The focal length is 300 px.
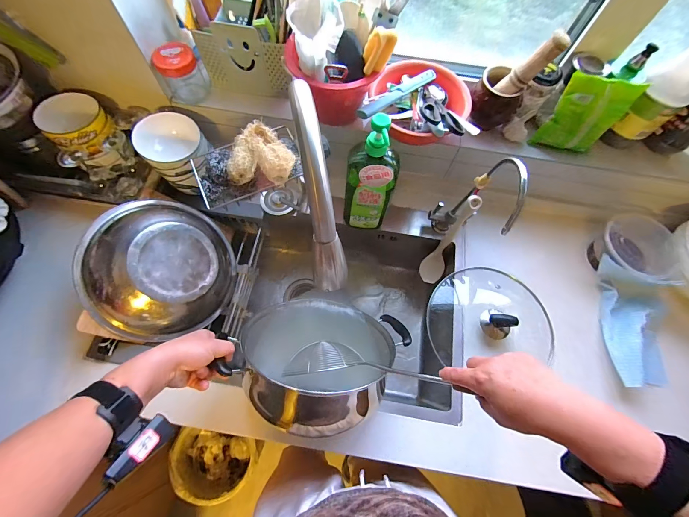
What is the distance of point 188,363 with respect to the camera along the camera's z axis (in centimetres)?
39.4

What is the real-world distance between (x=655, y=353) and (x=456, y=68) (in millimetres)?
699

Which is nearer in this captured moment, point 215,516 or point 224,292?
point 224,292

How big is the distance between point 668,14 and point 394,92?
0.462 m

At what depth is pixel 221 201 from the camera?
50.5 centimetres

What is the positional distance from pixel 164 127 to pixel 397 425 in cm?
73.5

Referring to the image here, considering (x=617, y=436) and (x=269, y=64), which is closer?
(x=617, y=436)

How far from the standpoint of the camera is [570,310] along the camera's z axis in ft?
2.169

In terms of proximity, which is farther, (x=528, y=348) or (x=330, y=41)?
(x=528, y=348)

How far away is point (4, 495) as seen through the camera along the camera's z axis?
0.727ft

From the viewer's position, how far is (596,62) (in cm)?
52.9

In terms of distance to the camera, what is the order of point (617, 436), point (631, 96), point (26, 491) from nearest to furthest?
1. point (26, 491)
2. point (617, 436)
3. point (631, 96)

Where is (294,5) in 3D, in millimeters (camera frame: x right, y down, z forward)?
(-76, -378, 455)

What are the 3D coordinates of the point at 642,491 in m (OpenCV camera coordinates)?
(0.247, 0.194, 0.253)

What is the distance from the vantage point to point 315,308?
25.00 inches

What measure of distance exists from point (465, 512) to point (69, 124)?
62.84 inches

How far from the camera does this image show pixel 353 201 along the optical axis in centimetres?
58.5

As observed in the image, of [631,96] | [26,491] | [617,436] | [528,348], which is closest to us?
[26,491]

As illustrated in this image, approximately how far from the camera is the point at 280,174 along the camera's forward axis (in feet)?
1.505

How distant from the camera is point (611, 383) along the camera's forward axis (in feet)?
1.910

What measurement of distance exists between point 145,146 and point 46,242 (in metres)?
0.340

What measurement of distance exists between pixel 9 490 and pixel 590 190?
3.331 ft

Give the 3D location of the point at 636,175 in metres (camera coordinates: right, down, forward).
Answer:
(0.640, -0.182, 0.670)
